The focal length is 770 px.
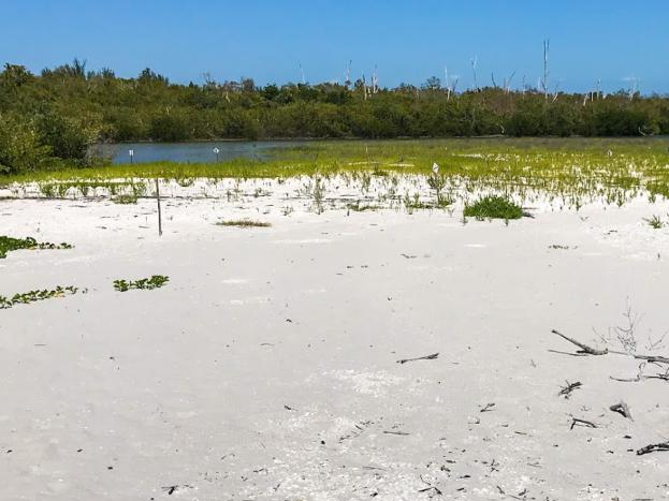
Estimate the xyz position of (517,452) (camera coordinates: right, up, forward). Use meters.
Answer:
(1.20, -1.32, 4.93)

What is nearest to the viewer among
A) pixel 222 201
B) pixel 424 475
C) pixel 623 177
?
pixel 424 475

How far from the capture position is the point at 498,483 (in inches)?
178

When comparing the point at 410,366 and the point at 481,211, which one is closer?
the point at 410,366

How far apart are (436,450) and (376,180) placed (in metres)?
18.7

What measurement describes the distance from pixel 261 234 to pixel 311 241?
129 centimetres

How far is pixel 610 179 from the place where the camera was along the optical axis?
22.9m

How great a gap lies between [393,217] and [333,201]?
326 centimetres

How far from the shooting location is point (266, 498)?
15.0 feet

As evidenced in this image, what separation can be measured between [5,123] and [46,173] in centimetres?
366

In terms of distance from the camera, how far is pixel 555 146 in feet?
158

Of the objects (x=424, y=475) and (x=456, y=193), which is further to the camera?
(x=456, y=193)

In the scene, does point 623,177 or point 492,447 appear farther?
point 623,177

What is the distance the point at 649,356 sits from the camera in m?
6.33

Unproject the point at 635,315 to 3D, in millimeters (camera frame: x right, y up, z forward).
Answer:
(3293, -717, 8076)

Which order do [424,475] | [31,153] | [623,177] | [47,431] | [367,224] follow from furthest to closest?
[31,153] > [623,177] > [367,224] > [47,431] > [424,475]

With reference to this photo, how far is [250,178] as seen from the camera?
81.4ft

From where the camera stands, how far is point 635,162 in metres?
30.0

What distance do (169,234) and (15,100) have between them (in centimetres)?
5383

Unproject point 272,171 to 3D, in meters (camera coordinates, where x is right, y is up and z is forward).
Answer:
(-2.03, 2.70, 26.78)

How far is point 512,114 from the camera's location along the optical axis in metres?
77.8

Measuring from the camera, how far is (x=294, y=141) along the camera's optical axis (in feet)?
209

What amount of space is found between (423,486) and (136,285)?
6406mm
